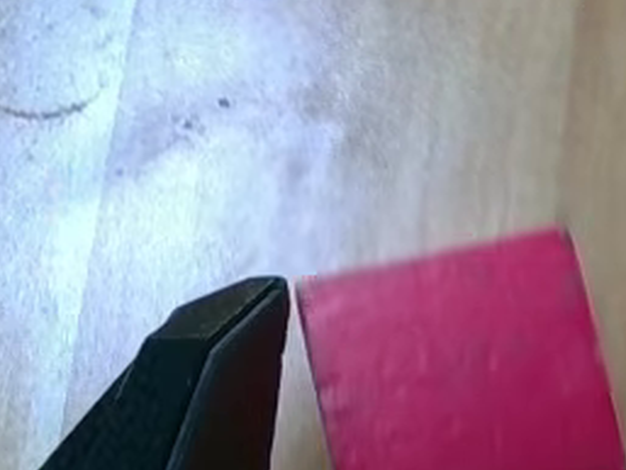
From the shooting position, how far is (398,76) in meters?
0.17

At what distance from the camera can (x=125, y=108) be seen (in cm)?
17.1

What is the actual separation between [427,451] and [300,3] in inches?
3.50

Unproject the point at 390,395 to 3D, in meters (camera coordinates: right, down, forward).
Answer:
(0.010, 0.020, 0.121)

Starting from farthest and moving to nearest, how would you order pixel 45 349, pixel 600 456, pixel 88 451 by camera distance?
pixel 45 349 > pixel 600 456 > pixel 88 451

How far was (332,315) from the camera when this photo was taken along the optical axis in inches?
4.88

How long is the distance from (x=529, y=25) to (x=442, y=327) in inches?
2.88

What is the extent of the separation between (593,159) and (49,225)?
0.307 ft

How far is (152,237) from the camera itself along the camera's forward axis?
0.17 metres

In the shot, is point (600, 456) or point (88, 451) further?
point (600, 456)

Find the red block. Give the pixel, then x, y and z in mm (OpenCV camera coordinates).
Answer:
(461, 393), at (19, 20, 121)

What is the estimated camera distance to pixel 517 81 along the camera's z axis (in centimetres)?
16.9

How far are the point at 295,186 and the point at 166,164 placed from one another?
0.072 ft

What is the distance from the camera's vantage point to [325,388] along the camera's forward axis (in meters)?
0.12

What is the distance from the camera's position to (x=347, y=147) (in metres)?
0.17

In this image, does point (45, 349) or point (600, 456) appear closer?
point (600, 456)

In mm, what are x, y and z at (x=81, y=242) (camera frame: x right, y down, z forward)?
(-38, 1, 167)

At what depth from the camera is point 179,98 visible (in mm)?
171
